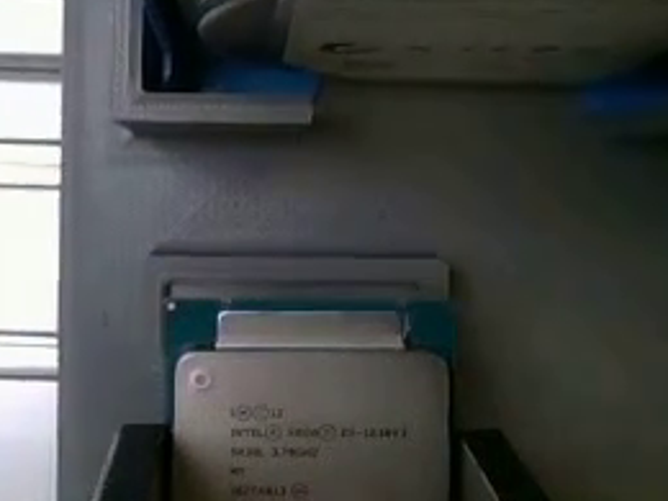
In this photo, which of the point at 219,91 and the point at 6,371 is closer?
the point at 219,91

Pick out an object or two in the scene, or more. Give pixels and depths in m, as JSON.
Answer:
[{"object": "cpu", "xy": [312, 463], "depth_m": 0.146}]

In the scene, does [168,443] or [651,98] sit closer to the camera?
[168,443]

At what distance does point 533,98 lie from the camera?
0.653 feet

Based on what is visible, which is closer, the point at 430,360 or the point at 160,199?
the point at 430,360

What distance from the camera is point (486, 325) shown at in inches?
7.88

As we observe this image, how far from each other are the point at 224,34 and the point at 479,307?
0.083 m

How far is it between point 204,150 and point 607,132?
78 millimetres

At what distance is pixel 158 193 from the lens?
192 millimetres

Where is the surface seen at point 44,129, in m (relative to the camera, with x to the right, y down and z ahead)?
(-0.058, -0.024, 0.198)

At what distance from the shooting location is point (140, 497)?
0.124 meters

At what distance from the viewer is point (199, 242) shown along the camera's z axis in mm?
193

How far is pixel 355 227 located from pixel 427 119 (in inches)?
0.99

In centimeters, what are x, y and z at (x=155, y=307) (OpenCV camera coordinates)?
(-3.4, 1.1, 18.9)

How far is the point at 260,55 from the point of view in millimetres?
158

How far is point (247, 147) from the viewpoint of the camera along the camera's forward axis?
194mm

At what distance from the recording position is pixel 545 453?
203 millimetres

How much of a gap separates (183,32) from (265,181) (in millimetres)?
52
